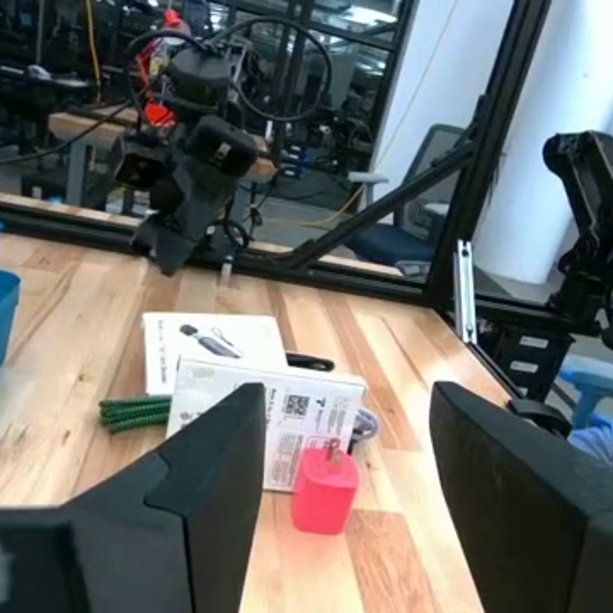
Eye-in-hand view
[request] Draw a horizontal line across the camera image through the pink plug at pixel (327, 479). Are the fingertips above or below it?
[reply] Above.
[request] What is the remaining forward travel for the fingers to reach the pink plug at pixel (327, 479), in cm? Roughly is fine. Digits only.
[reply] 17
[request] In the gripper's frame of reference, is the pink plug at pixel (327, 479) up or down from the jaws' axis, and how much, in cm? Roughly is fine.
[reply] down 15
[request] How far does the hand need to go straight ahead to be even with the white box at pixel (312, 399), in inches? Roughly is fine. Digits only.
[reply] 8
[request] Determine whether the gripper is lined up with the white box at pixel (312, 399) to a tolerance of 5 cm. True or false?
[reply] False.
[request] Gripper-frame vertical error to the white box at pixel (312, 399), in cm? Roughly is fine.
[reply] down 11
